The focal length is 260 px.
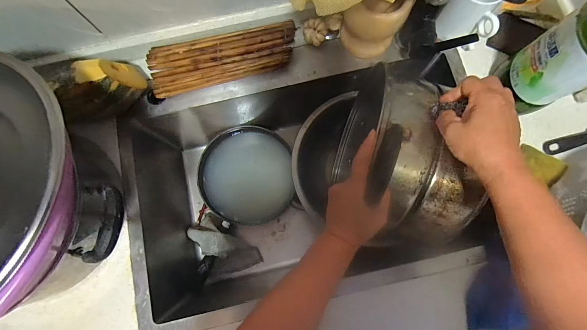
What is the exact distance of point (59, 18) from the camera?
16.12 inches

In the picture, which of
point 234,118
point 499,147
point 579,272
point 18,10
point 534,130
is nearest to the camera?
point 579,272

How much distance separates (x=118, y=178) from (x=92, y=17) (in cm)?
26.1

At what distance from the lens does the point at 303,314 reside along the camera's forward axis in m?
0.290

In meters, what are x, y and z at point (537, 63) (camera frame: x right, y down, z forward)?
(0.356, -0.148, 0.385)

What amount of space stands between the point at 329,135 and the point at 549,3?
1.527ft

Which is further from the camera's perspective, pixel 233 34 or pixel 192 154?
pixel 192 154

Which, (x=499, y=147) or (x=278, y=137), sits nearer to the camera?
(x=499, y=147)

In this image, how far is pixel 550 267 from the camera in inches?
8.36

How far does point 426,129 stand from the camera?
33.6 cm

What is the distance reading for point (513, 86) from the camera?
427mm

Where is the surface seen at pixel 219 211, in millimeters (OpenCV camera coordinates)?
(-172, 107, 610)

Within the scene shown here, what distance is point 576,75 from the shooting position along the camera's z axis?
1.127ft

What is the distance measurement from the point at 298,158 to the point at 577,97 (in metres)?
0.515

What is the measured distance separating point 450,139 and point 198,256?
55.5 centimetres

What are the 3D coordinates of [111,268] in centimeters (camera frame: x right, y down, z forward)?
(-30.6, 17.4, 44.4)

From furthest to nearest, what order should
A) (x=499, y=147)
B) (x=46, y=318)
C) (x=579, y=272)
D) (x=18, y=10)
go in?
(x=46, y=318)
(x=18, y=10)
(x=499, y=147)
(x=579, y=272)

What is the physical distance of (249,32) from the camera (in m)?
0.470

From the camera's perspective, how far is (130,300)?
0.430 metres

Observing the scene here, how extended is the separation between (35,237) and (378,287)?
0.446 meters

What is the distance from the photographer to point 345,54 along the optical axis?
50.4 centimetres

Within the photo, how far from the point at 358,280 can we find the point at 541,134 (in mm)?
414

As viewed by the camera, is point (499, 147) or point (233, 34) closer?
point (499, 147)
